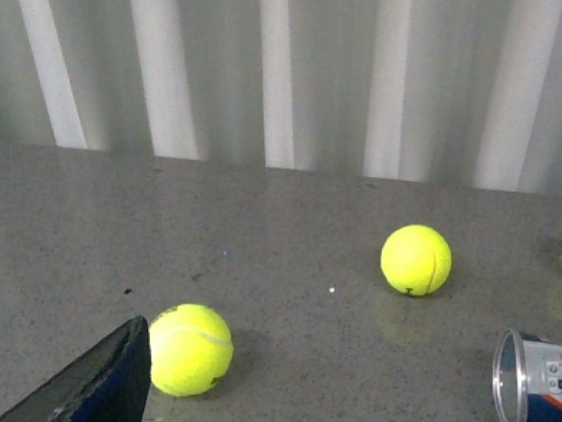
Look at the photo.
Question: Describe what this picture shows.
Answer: Two yellow tennis balls lie on a smooth grey surface in front of a pale ridged panel, with an open can on its side at the right edge and a dark gripper part at the lower left.

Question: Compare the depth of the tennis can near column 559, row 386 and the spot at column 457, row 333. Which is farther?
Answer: spot at column 457, row 333

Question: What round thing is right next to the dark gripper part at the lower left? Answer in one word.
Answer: Ball

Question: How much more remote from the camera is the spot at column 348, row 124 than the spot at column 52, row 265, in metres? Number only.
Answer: 0.150

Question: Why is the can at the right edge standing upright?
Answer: It isn't upright; the can is lying on its side with its open end facing left.

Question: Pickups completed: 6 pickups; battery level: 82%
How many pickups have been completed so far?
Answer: 6 pickups

